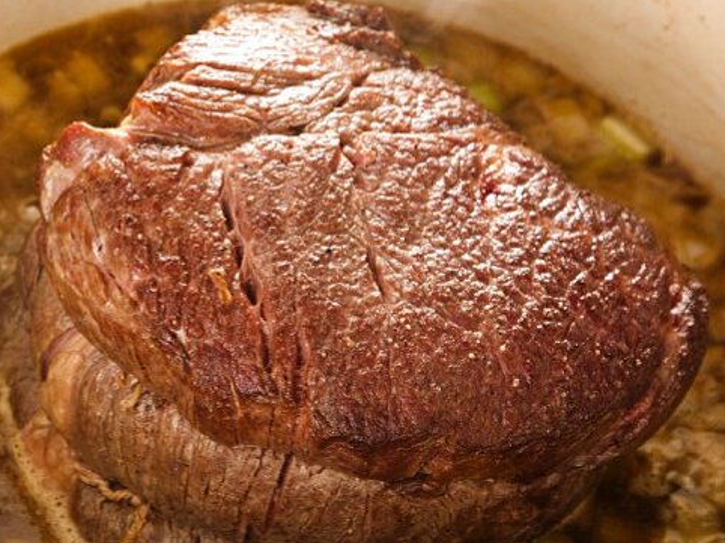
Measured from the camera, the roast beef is sixty-three centimetres away.
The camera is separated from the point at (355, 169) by sixty-five centimetres.
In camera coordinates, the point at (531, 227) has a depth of sixty-five centimetres.
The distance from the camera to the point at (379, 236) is sixty-four centimetres.
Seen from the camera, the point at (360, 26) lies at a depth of seventy centimetres.
